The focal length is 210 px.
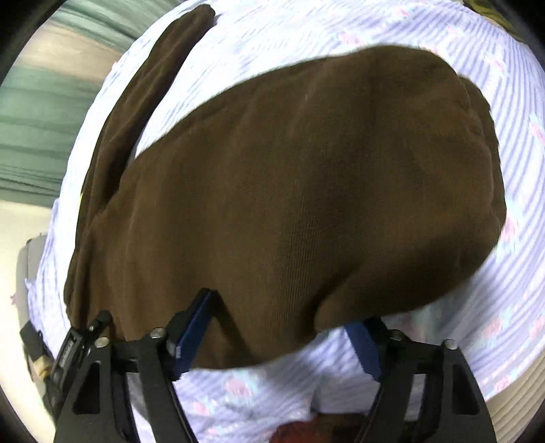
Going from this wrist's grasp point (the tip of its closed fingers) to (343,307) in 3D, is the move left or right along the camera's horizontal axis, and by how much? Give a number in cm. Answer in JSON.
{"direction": "right", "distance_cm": 2.5}

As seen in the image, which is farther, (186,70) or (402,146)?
(186,70)

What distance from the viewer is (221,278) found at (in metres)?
0.105

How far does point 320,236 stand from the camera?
0.253 ft

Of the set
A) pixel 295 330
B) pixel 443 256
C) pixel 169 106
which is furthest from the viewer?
pixel 169 106

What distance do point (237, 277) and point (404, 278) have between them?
0.073 m

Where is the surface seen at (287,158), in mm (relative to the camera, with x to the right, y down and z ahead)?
(5, -32, 85)

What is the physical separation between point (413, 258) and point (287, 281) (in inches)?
1.93

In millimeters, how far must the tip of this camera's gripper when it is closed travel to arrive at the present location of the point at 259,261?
48

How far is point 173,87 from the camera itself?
0.179 m

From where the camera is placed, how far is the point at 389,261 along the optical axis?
0.068 metres

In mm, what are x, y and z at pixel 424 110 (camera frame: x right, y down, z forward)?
(73, -61, 70)

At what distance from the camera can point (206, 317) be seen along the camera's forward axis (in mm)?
96

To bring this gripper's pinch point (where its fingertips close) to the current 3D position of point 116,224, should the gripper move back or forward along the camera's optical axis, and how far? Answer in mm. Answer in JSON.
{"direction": "forward", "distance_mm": 40}

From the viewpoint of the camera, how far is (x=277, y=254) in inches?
3.23

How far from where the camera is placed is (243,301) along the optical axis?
95 mm

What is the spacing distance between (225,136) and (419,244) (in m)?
0.112

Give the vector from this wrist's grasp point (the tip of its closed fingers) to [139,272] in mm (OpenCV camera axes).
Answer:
(-109, -6, 10)

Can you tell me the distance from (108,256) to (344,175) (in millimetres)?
235

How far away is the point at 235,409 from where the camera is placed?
0.107 meters

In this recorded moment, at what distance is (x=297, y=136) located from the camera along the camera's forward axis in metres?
0.083

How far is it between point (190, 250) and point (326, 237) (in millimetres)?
80

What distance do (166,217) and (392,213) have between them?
0.129 metres

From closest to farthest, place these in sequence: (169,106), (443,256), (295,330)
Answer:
(443,256)
(295,330)
(169,106)

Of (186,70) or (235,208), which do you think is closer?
(235,208)

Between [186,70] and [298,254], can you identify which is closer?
[298,254]

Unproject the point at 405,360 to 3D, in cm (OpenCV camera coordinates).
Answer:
(4.2, 4.2, 5.0)
